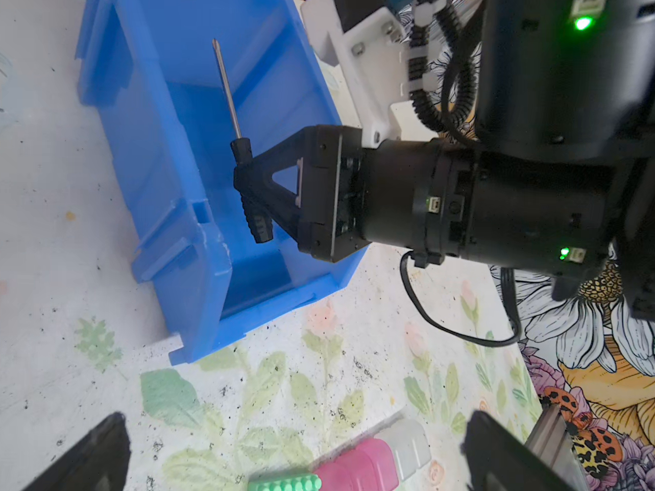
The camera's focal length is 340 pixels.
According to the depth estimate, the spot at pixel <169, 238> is 182 millimeters from the camera.
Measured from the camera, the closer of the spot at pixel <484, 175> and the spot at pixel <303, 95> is the spot at pixel <484, 175>.
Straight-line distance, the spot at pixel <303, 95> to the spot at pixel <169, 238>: 167 millimeters.
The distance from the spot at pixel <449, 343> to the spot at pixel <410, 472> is 200 millimeters.
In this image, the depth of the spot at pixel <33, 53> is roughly 234 millimeters.
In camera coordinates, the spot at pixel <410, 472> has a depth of 342 millimeters.
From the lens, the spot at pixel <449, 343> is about 503 millimeters away.
